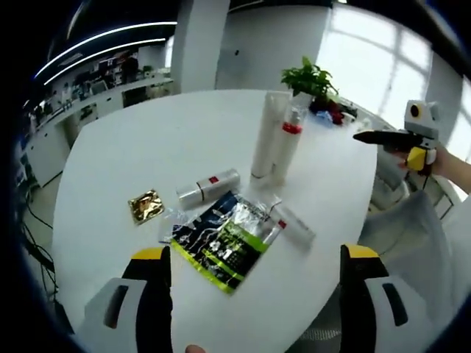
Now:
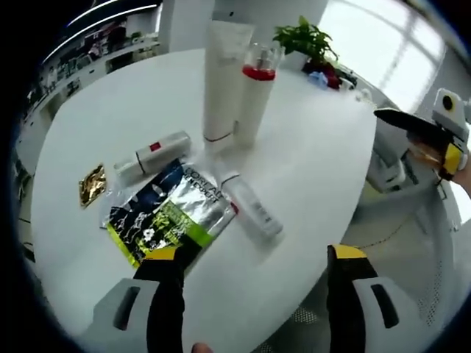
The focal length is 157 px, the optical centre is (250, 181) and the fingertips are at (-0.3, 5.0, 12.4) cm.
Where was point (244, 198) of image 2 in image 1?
[289, 217]
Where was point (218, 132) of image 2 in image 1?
[263, 171]
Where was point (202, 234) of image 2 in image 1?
[259, 243]
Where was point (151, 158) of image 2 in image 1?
[212, 189]
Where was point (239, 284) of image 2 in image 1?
[289, 278]
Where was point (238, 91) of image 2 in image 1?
[278, 142]
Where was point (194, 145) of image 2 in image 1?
[242, 181]
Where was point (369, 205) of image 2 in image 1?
[375, 219]
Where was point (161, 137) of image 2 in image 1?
[215, 172]
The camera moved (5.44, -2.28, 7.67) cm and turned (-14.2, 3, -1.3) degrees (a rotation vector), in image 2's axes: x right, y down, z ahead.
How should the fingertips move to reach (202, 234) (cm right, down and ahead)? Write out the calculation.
Match in image 1: (259, 243)
Lens distortion: too large to triangulate
Depth ≈ 16.4 cm
Right of the camera ≈ -5.5 cm
Down from the camera ≈ 6.0 cm
Offset = (right, down, depth) - fingertips = (-5.5, 6.0, 16.4) - (-0.3, 5.0, 12.4) = (-5.2, 1.0, 4.0) cm
Is that point where the fingertips would close? no
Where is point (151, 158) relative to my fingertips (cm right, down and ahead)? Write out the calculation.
Match in image 1: (212, 189)
Lens distortion: too large to triangulate
Depth ≈ 18.0 cm
Right of the camera ≈ -13.4 cm
Down from the camera ≈ -3.1 cm
Offset = (right, down, depth) - fingertips = (-13.4, -3.1, 18.0) - (-0.3, 5.0, 12.4) = (-13.1, -8.1, 5.6) cm
Is that point where the fingertips would close? no
